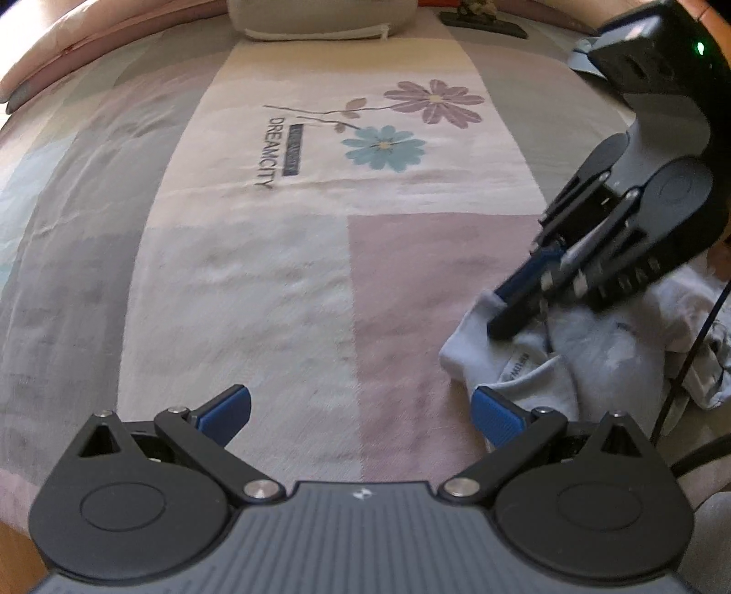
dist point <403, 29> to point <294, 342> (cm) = 50.8
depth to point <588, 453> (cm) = 6.3
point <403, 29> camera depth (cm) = 40.4
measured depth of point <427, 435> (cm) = 18.5
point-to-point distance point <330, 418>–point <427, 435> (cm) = 5.6
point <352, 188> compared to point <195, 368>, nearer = point <195, 368>
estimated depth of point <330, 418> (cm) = 18.8
